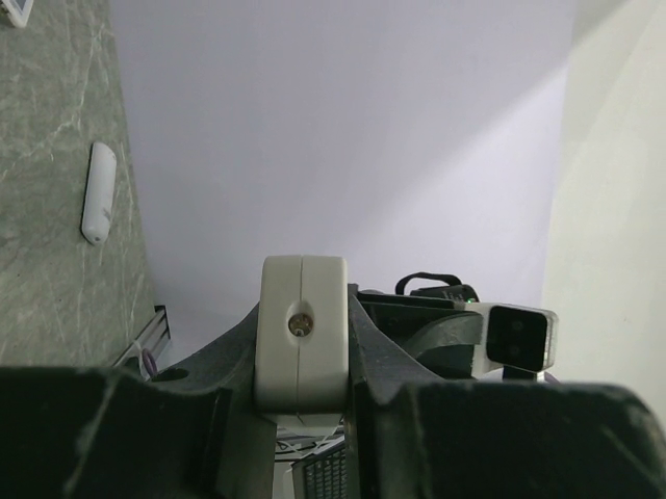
[request] Distance from the point at (265, 93) to the point at (438, 165)? I need it in inches.
[reply] around 14.4 in
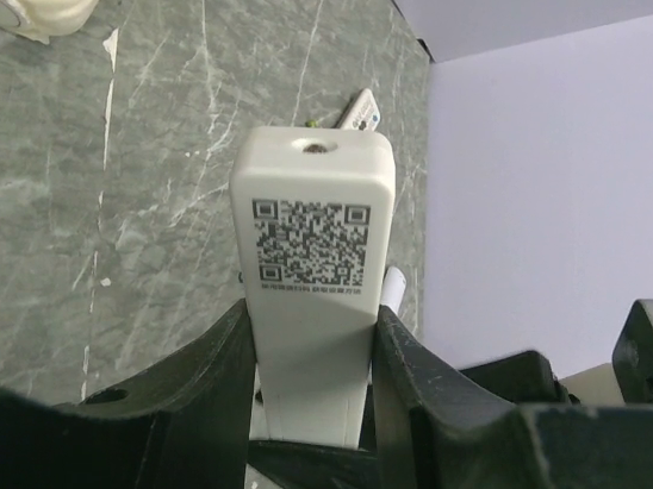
[request] Distance from the point at (24, 251) to the point at (487, 145)? I need it in inches.
[reply] around 29.1 in
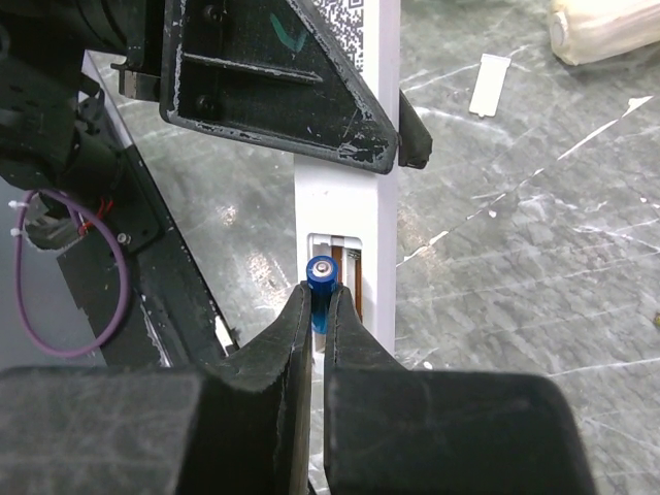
[request] Distance from the point at (594, 22) to the point at (127, 358)? I need it in inches.
[reply] around 19.4 in
